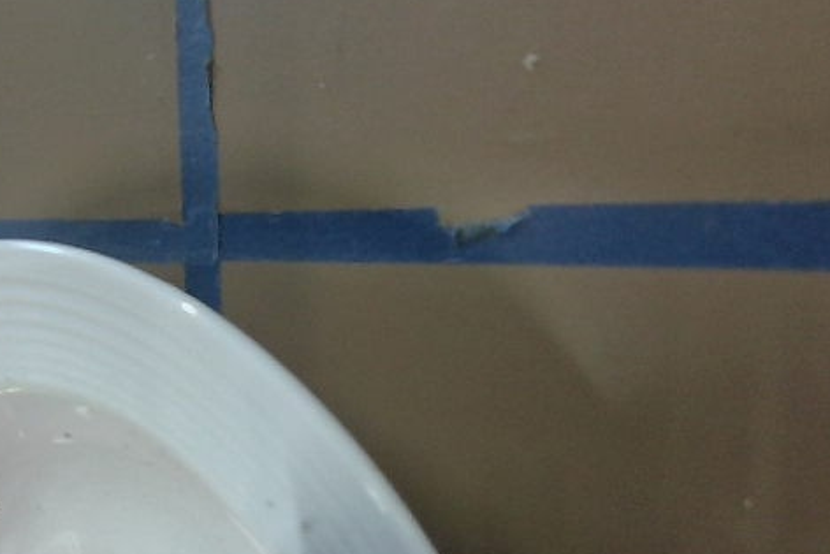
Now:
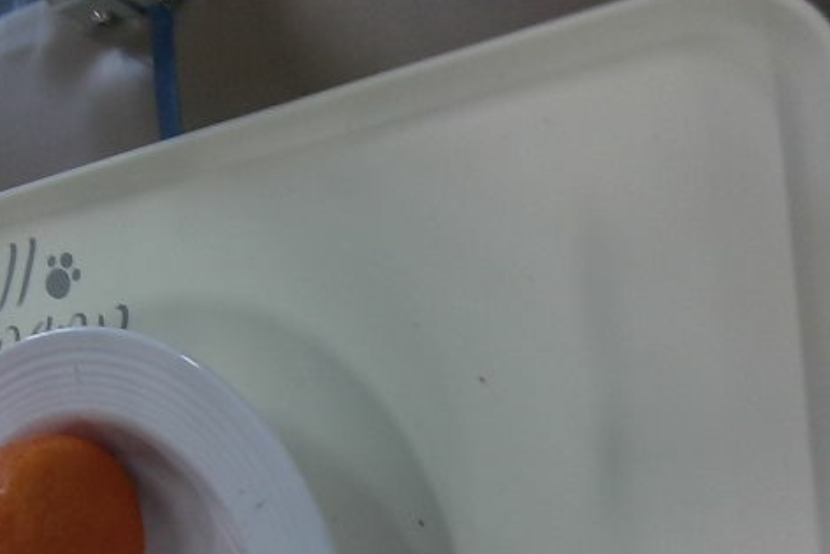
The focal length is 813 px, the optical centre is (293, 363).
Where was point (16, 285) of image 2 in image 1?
out of view
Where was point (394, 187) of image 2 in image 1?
out of view
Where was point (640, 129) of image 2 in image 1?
out of view
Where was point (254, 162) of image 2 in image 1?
out of view
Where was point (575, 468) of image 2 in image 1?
out of view
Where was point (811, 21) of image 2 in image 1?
out of view
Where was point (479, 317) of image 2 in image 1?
out of view
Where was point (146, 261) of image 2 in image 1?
out of view
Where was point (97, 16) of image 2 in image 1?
out of view
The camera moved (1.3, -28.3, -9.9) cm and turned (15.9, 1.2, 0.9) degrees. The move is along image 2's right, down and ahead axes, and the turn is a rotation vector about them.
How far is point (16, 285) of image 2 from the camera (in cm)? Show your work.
Match in image 1: out of view, so can't triangulate
Estimated depth ≈ 35.0 cm
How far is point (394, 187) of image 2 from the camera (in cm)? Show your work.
Match in image 1: out of view, so can't triangulate
Estimated depth ≈ 25.8 cm
